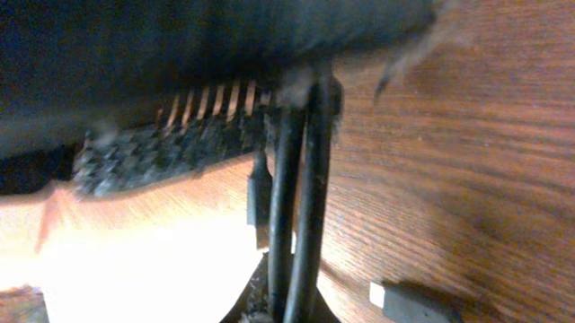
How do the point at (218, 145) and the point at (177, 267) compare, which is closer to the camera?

the point at (218, 145)

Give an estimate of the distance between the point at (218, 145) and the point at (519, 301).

9.9 cm

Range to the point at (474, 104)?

9.8 cm

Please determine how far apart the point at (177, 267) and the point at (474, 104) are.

20.9 cm

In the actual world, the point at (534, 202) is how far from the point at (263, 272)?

8.1 cm

